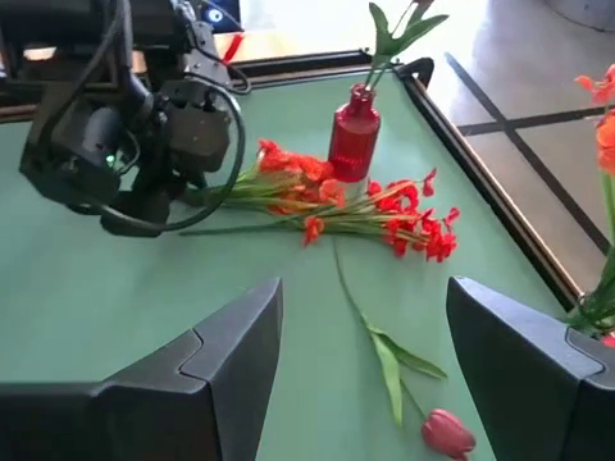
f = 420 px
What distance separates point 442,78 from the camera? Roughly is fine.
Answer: 2309 mm
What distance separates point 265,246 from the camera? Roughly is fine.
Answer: 499 mm
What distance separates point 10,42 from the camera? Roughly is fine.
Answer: 294 mm
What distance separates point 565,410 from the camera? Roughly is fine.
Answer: 59 mm
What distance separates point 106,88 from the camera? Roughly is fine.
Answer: 311 mm
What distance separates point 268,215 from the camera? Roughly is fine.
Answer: 523 mm
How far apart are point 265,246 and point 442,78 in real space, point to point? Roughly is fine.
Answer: 2173 mm
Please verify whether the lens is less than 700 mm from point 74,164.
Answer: Yes
